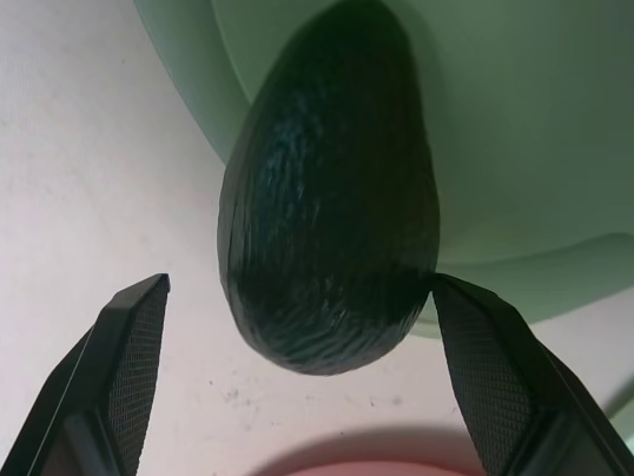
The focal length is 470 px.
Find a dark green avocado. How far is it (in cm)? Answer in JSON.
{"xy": [329, 222], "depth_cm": 10.1}
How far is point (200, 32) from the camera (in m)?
0.132
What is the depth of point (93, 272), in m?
0.173
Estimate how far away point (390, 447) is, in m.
0.204
